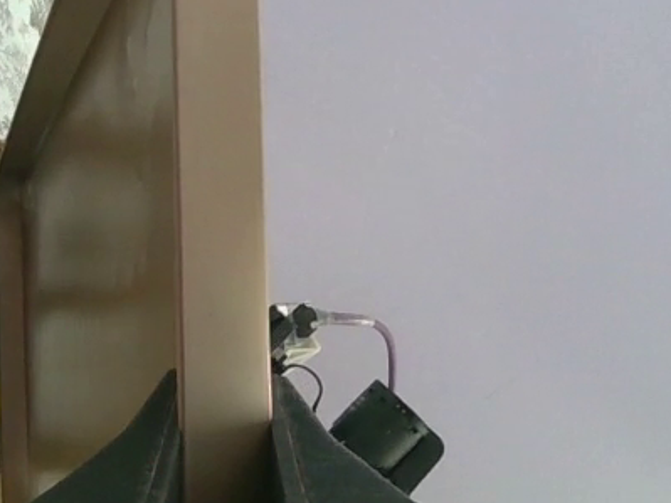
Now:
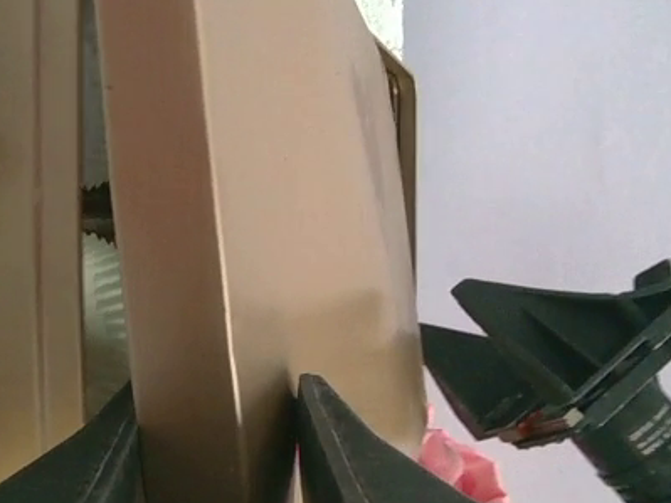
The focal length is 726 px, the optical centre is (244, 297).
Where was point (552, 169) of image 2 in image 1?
hidden
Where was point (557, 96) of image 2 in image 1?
hidden
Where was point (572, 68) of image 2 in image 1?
hidden
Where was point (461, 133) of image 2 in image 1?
hidden
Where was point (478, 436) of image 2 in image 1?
hidden
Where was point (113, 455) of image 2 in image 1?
on the gripper
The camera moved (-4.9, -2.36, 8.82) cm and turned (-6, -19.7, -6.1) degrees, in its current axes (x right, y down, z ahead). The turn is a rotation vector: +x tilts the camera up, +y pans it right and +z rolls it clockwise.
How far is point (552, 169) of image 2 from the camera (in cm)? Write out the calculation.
In image 1: hidden, so can't triangulate
Depth ≈ 65.5 cm
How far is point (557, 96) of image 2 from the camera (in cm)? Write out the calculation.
In image 1: hidden, so can't triangulate
Depth ≈ 64.7 cm
